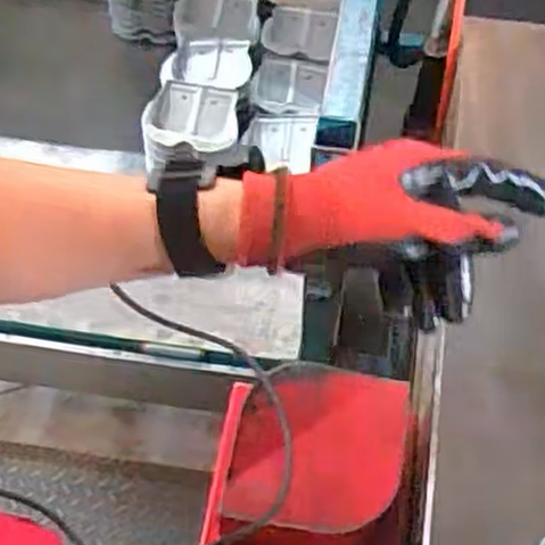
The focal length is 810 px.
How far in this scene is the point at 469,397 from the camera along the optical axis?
0.594 metres

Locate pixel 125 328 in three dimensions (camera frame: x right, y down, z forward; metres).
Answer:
(-0.188, 0.073, 1.044)

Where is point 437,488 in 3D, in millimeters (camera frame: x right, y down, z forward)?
(119, 156, 574)

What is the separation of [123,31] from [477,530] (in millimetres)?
1016

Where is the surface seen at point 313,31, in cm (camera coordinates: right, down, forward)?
(5.9, -34.1, 117.9)

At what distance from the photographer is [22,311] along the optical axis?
105.8cm

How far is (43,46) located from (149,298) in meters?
0.678

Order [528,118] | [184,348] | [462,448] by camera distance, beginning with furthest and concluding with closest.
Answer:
1. [184,348]
2. [528,118]
3. [462,448]

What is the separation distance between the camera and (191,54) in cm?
115.8

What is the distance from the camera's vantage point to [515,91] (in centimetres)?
71.1

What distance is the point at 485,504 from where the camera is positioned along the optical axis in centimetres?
56.0

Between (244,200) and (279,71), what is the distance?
2.550 feet

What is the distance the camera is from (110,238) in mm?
431

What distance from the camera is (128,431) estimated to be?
1.555 metres

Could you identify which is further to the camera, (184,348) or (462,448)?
(184,348)

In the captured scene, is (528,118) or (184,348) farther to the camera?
(184,348)

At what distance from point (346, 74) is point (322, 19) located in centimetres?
47.2

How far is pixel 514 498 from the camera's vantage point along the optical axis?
1.823 feet

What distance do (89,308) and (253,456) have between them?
54.4 cm

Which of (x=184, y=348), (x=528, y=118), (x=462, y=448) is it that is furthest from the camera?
(x=184, y=348)

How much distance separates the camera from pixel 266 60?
3.774 feet

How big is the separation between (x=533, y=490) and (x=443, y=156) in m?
0.268
